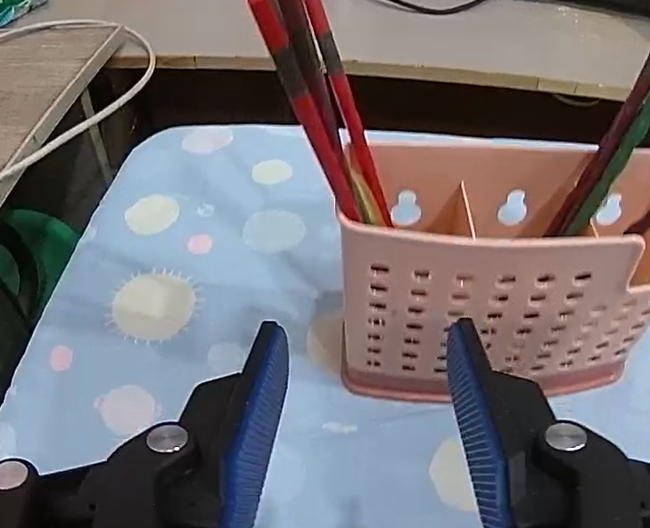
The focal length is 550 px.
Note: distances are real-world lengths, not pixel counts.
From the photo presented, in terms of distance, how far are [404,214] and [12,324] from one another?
509mm

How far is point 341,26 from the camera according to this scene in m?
0.568

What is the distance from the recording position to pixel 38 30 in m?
0.528

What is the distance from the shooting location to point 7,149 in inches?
15.20

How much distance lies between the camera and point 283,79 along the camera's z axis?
179mm

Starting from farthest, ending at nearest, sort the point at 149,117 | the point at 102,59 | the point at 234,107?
the point at 149,117, the point at 234,107, the point at 102,59

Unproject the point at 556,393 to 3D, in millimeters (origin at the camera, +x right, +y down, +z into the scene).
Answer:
(144, 86, 319)

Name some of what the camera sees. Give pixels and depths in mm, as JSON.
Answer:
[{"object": "table", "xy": [186, 290], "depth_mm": 384}]

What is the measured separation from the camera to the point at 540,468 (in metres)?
0.074

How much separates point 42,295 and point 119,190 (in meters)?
0.270

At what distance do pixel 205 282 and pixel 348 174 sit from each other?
20.4 cm

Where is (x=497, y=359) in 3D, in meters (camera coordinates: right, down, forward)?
(0.094, 0.054, 0.288)

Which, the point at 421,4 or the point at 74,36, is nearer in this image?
the point at 74,36

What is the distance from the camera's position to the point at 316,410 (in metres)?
0.324

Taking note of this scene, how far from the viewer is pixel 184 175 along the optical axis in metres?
0.467

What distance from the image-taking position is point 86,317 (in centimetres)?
36.8

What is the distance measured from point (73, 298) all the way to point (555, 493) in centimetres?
38.0

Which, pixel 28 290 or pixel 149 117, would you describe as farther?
pixel 149 117
